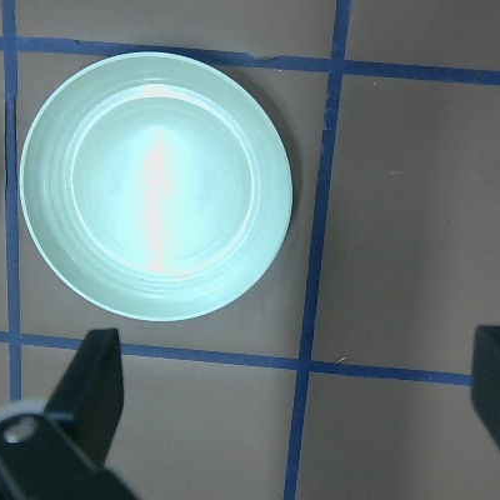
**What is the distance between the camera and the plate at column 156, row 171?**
~17.2 in

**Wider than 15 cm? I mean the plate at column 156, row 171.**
yes

